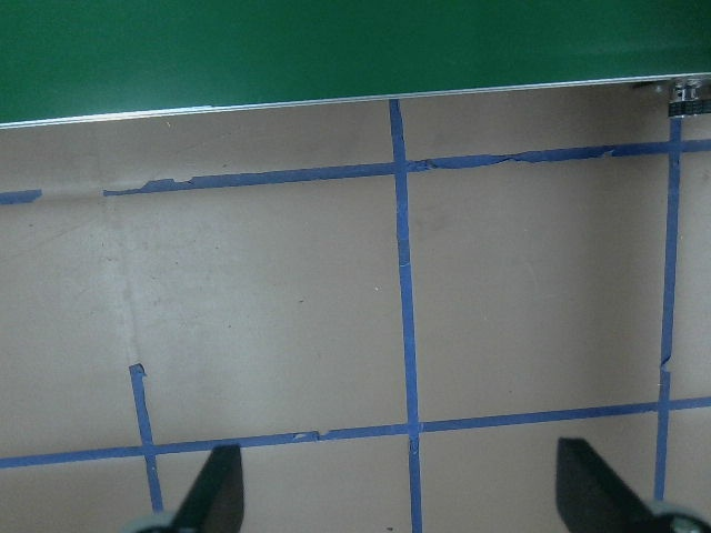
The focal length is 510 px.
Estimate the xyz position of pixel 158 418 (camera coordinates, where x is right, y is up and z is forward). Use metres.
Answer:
(-0.186, -0.141, 0.475)

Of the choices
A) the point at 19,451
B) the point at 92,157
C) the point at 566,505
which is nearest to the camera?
the point at 566,505

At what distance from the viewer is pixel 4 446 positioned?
474 mm

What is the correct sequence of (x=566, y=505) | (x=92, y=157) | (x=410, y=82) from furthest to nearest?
(x=92, y=157) → (x=410, y=82) → (x=566, y=505)

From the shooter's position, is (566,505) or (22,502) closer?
(566,505)

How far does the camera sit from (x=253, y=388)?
47.2 cm

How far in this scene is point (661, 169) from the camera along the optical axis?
1.473 feet

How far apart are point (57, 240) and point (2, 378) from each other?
5.51 inches

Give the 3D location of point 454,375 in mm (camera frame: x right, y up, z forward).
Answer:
(88, -102, 477)

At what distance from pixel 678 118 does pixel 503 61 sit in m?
0.194

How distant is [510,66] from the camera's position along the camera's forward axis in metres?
0.358

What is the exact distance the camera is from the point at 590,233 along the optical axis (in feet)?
1.501

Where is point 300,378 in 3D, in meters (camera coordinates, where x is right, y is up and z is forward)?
(-0.055, -0.103, 0.472)

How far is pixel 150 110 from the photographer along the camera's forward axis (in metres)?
0.354

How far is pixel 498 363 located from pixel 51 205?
0.417 metres

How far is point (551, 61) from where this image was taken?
35.9 centimetres

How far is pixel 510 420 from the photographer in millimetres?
487

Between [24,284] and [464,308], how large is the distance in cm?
38.9

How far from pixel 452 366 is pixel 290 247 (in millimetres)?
185

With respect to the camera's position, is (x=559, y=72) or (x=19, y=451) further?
(x=19, y=451)

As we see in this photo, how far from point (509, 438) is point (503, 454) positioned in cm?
1.8

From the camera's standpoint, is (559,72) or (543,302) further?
(543,302)

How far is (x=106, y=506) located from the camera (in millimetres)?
489
